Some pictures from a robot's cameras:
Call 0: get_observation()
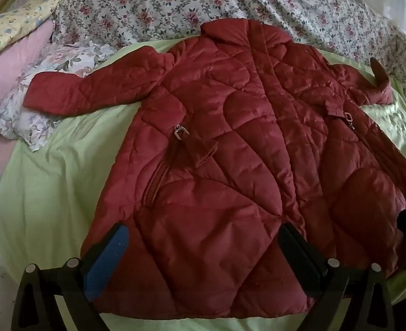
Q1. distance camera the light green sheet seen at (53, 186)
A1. approx. 24.3 centimetres

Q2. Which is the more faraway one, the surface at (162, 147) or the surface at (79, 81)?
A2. the surface at (79, 81)

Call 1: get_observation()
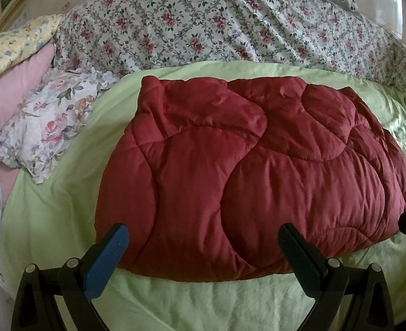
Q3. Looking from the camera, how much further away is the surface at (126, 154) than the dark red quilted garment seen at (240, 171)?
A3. approx. 3.0 centimetres

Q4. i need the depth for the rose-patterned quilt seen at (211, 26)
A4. approx. 40.9 centimetres

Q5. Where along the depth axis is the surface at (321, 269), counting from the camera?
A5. approx. 5.4 centimetres

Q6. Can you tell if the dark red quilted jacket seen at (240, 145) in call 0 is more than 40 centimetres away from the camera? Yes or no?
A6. no

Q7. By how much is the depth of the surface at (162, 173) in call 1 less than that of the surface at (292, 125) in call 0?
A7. 7.8 centimetres

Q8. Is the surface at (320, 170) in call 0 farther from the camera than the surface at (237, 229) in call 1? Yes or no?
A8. yes

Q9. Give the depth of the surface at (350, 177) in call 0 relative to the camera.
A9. approx. 18.6 centimetres

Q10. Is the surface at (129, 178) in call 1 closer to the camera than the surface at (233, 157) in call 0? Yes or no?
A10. yes

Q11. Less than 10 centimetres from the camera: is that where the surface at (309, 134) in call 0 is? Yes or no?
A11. no

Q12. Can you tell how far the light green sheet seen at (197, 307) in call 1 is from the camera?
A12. approx. 16.6 centimetres

